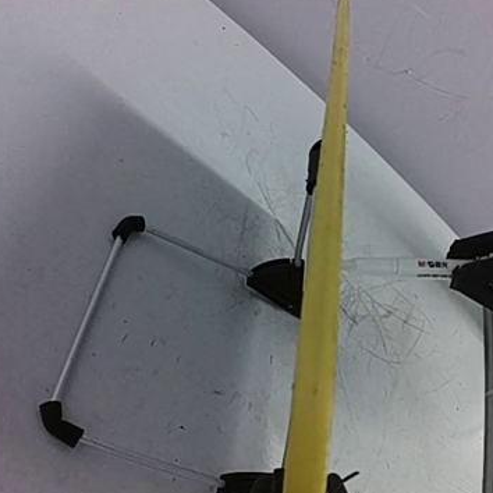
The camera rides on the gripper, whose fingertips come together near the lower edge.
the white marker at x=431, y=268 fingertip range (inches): 5.8
